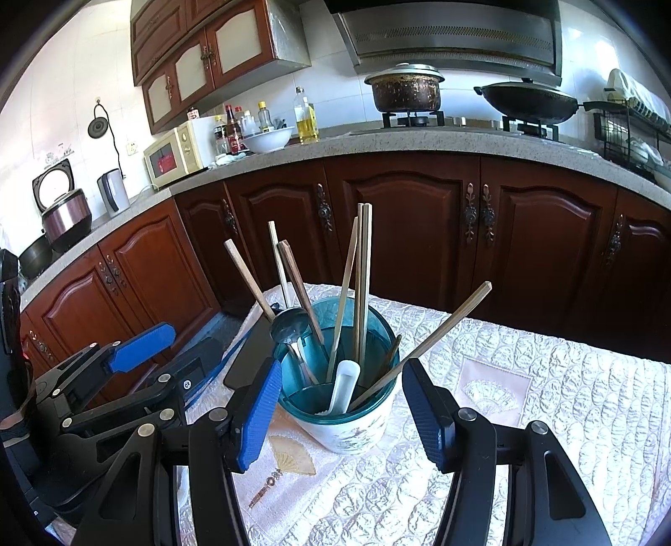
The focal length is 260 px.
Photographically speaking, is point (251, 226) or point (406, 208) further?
point (251, 226)

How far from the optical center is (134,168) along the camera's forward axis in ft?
3.48

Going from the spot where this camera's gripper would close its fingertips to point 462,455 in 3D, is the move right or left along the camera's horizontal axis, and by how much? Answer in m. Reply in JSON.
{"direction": "right", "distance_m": 0.036}

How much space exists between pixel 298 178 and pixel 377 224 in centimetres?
26.6

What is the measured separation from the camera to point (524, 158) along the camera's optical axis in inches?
15.48

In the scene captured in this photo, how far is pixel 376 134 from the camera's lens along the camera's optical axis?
51.8cm

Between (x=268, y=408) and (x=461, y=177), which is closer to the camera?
(x=268, y=408)

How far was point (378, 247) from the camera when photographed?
2.383ft

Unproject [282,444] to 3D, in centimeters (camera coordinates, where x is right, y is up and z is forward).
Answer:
(-7.0, -18.0, 27.8)

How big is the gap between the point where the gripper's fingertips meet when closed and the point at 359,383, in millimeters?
155

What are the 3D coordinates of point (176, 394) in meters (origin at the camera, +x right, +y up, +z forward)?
(-0.078, -0.046, 0.101)

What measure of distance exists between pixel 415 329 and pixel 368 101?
107.7 cm

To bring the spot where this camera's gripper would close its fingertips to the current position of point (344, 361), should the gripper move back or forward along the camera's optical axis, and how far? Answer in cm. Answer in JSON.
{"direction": "forward", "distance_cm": 3.3}

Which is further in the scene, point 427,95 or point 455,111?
point 455,111

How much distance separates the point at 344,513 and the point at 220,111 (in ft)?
5.96

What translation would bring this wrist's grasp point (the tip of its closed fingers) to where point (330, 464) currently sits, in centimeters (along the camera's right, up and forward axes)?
(-1.0, -15.3, 12.4)

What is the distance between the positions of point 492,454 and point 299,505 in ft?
0.83

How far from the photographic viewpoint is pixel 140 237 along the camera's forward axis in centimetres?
84.0

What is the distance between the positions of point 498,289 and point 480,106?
0.77 meters

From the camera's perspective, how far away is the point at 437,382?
31.1 centimetres

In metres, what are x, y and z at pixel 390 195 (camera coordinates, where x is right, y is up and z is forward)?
(0.133, 0.262, 0.618)

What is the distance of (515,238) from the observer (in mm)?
526

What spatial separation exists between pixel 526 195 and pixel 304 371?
23.81 inches

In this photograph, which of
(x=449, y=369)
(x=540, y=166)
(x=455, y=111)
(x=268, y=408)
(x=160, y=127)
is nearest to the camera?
(x=268, y=408)

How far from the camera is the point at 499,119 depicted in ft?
2.35

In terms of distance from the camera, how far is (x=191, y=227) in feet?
3.34

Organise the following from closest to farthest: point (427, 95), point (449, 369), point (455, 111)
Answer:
point (449, 369), point (427, 95), point (455, 111)
